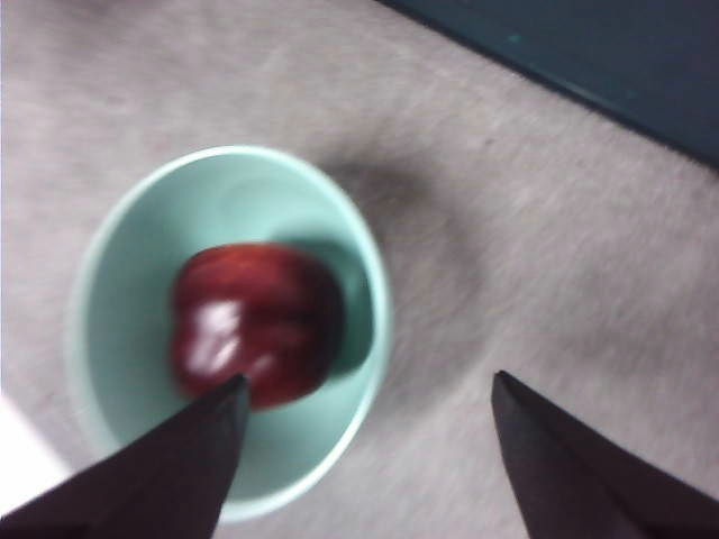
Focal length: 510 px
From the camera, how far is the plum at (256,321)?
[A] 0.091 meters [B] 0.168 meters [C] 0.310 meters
B
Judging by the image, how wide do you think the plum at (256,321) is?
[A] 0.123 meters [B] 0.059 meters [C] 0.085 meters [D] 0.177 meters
B
